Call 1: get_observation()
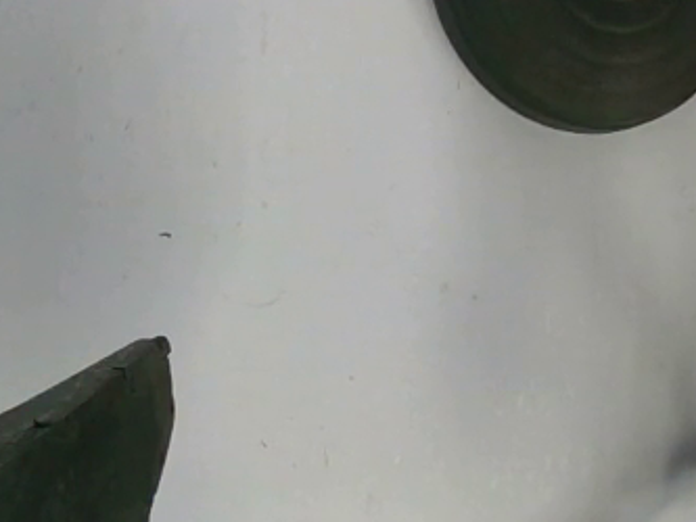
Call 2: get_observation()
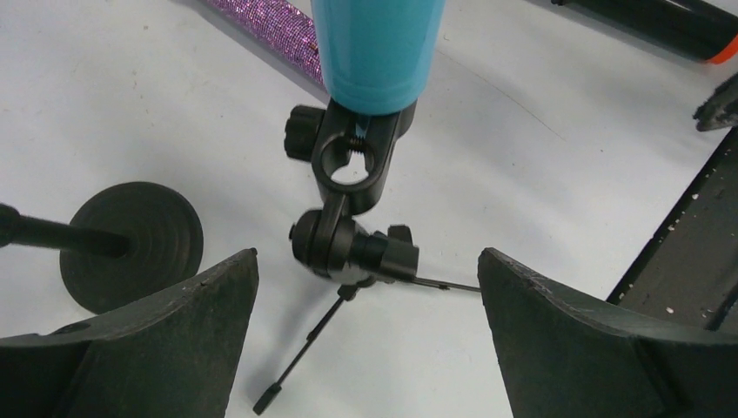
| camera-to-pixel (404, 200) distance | 30.0 cm. |
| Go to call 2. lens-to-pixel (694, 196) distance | 28.7 cm. |
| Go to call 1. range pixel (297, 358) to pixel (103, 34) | 10.8 cm. |
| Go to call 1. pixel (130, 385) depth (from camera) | 13.2 cm. |
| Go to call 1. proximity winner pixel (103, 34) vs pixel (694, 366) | Pixel (103, 34). |
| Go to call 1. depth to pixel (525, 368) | 29.2 cm. |
